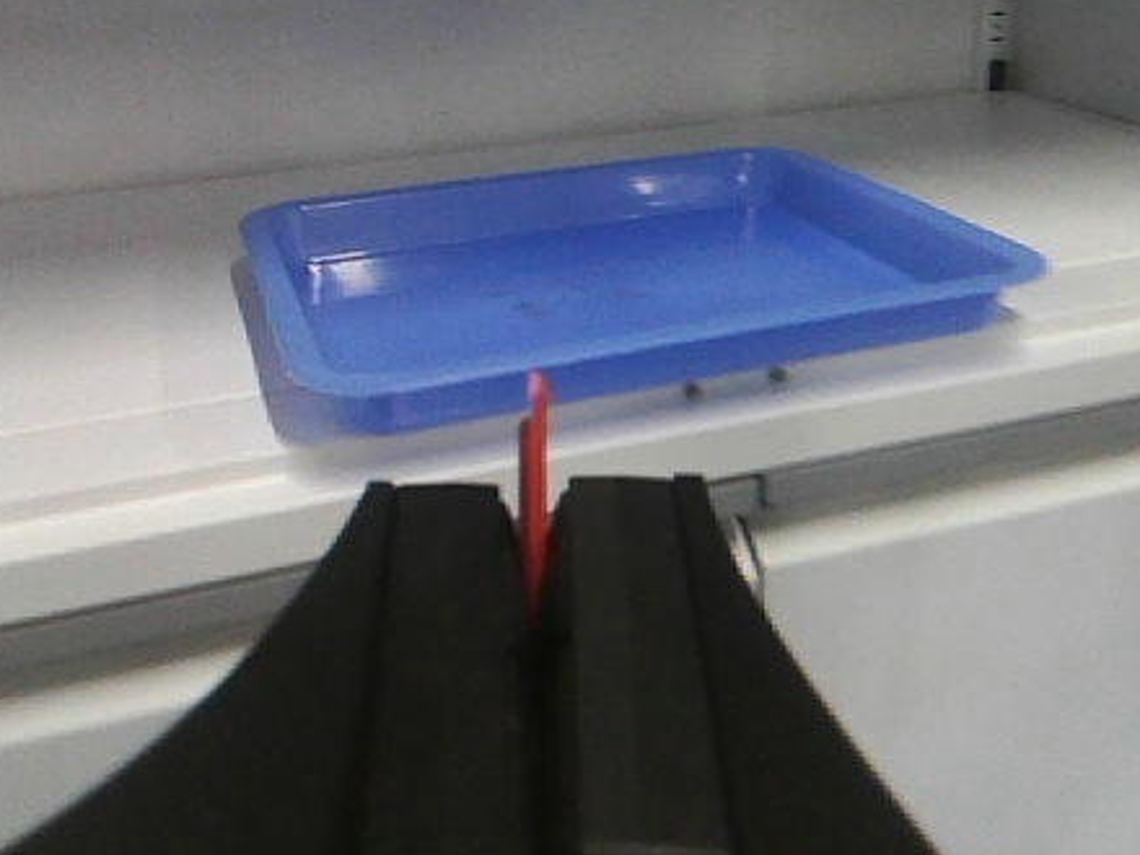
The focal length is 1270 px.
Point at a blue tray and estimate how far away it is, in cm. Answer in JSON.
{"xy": [633, 273], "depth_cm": 64.0}
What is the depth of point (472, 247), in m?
0.680
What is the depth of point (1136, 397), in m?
0.566
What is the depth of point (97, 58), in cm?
80.6
